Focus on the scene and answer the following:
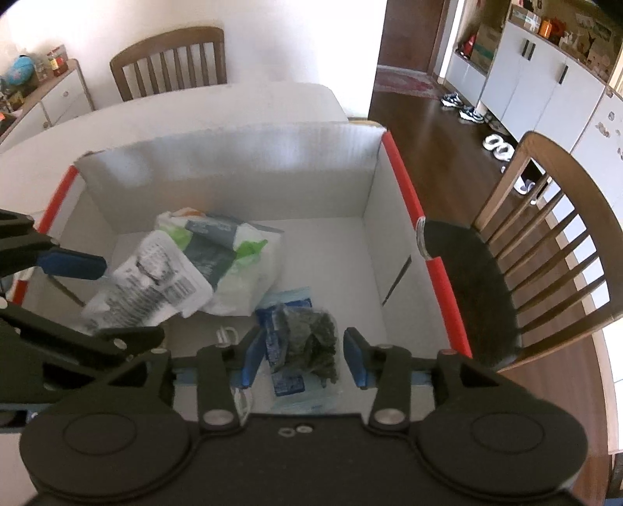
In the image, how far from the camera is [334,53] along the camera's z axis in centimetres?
93.9

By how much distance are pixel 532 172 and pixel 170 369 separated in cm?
223.0

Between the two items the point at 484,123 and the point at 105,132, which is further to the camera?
the point at 484,123

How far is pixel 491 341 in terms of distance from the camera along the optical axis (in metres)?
0.555

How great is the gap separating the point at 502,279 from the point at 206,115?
0.767 metres

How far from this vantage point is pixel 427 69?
2.277 meters

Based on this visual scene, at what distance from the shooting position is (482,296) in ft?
2.011

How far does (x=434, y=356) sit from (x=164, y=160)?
0.246m

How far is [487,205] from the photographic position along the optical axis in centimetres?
66.0

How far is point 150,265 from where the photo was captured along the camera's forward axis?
193mm

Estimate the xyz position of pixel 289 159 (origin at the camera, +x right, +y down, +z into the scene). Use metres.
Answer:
(-0.013, -0.089, 0.230)

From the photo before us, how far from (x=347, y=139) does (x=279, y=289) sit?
14.0 centimetres

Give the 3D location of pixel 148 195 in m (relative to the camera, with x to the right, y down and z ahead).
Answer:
(-0.148, -0.067, 0.241)

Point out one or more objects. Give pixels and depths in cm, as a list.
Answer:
- dark packet (311, 343): 19.0 cm

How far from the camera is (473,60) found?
5.471ft

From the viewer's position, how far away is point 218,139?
0.205m

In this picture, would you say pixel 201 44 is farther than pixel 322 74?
No
